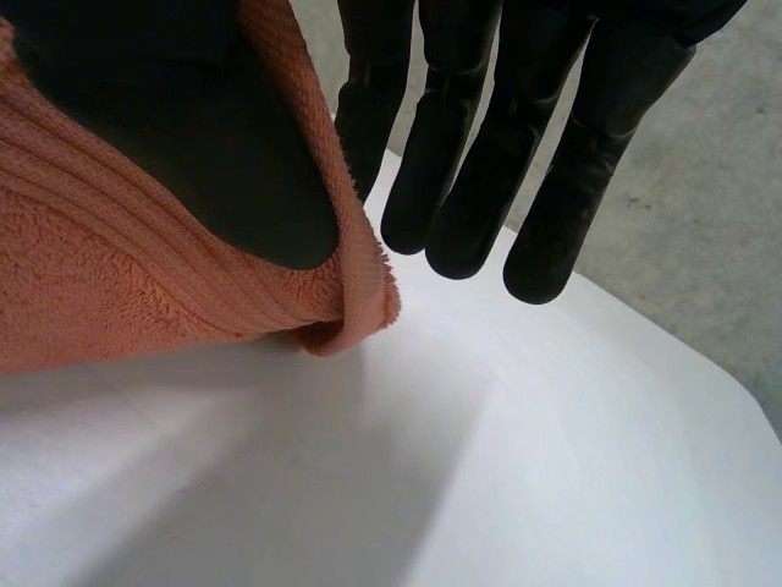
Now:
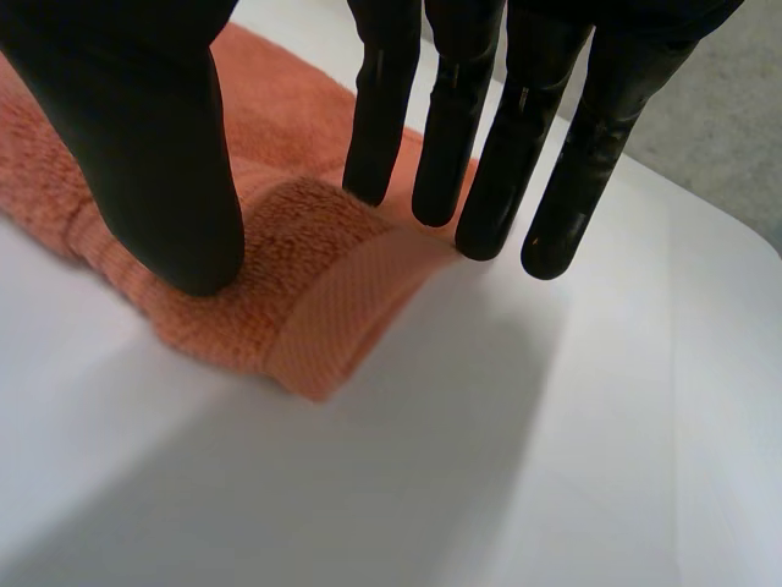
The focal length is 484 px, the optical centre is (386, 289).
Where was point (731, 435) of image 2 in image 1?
out of view
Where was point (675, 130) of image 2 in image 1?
[662, 281]
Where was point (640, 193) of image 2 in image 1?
[645, 360]
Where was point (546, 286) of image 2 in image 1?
[618, 558]
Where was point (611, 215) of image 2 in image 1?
[634, 410]
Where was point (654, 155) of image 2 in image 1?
[643, 301]
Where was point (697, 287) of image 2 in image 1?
[721, 496]
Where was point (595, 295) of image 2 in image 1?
[655, 551]
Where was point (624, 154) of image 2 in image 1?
[616, 298]
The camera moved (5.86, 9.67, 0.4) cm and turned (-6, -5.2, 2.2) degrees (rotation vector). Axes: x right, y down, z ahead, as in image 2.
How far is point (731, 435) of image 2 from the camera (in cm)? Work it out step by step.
Same point in image 1: out of view, so can't triangulate
Depth by eye ≈ 20.0 cm
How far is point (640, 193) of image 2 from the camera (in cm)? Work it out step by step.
Same point in image 1: (645, 360)
Lens distortion: small
Without the rotation = (645, 360) rotated by (6, 5.2, -2.2) degrees = (704, 300)
Parallax in y = 300 - 193 = 107 px
Pixels from centre = 300 - 289 = 11 px
Depth = (focal length * move down - pixels from centre * move ahead) / parallax = (484 * 9.67 - 11 * 0.4) / 107 = (4680.28 - 4.4) / 107 = 4675.88 / 107 = 43.7 cm
